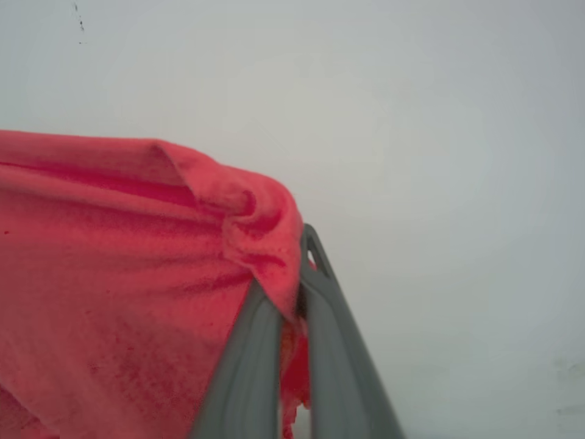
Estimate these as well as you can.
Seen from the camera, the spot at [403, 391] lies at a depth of 0.45 m.
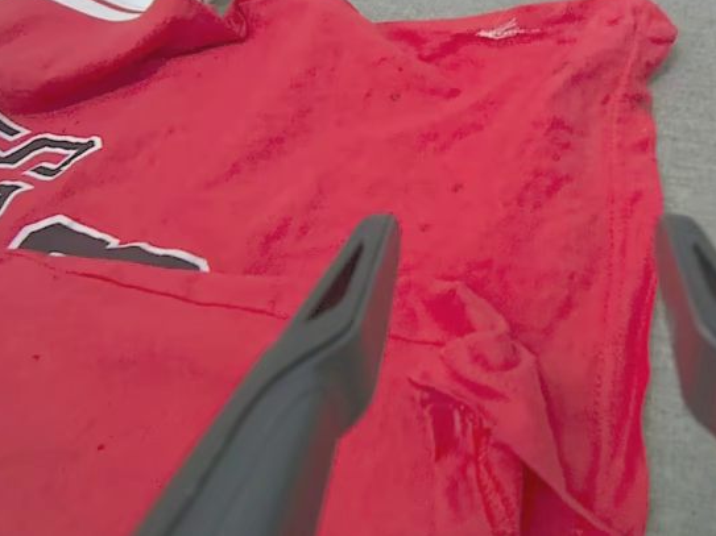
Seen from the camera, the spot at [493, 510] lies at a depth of 0.14 m.
